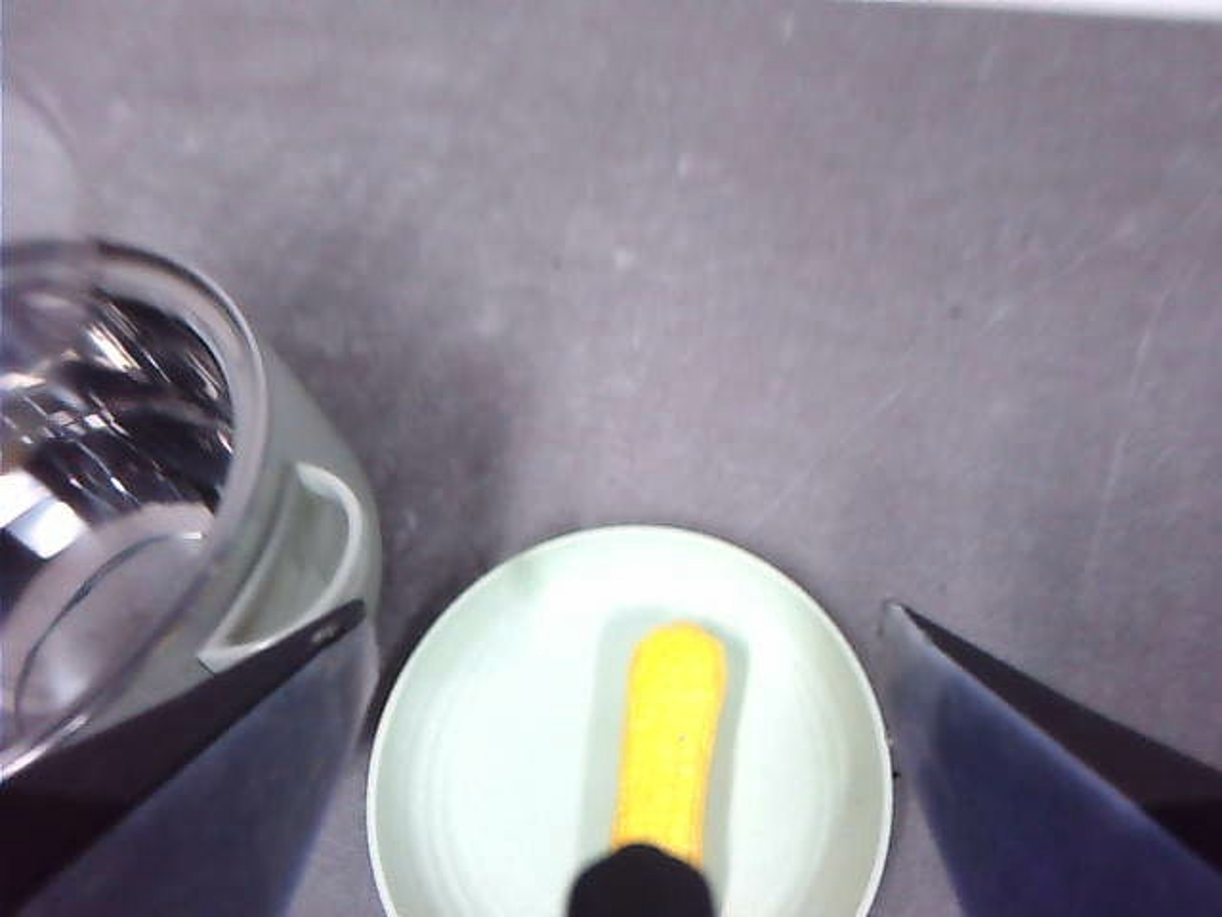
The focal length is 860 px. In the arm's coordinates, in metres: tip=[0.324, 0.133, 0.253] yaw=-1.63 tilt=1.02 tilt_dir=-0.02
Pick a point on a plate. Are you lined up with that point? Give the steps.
Plate: at (493, 765)
Where the gripper would land, going straight down: (657, 891)
Error right in the picture ≈ -0.067 m
Error up in the picture ≈ 0.052 m
Picture right, in the arm's axes = (cos(yaw), sin(yaw)) = (cos(-1.63), sin(-1.63)) = (-0.059, -0.998)
Picture up, in the arm's axes = (-sin(yaw), cos(yaw)) = (0.998, -0.059)
Move = error right · picture right + error up · picture up = -0.067 · (-0.059, -0.998) + 0.052 · (0.998, -0.059) = (0.056, 0.064) m
New position = tip + move = (0.324, 0.133) + (0.056, 0.064) = (0.380, 0.197) m
Length of the move = √(0.056² + 0.064²) = 0.085 m
Lined up (within 0.02 m)? 0.085 ≥ 0.02, so no
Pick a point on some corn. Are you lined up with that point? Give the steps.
Corn: at (676, 679)
Where the gripper would land, going straight down: (657, 891)
Error right in the picture ≈ 0.009 m
Error up in the picture ≈ 0.071 m
Picture right, in the arm's axes = (cos(yaw), sin(yaw)) = (cos(-1.63), sin(-1.63)) = (-0.059, -0.998)
Picture up, in the arm's axes = (-sin(yaw), cos(yaw)) = (0.998, -0.059)
Move = error right · picture right + error up · picture up = 0.009 · (-0.059, -0.998) + 0.071 · (0.998, -0.059) = (0.070, -0.013) m
New position = tip + move = (0.324, 0.133) + (0.070, -0.013) = (0.394, 0.120) m
Length of the move = √(0.070² + (-0.013)²) = 0.071 m
Lined up (within 0.02 m)? 0.071 ≥ 0.02, so no
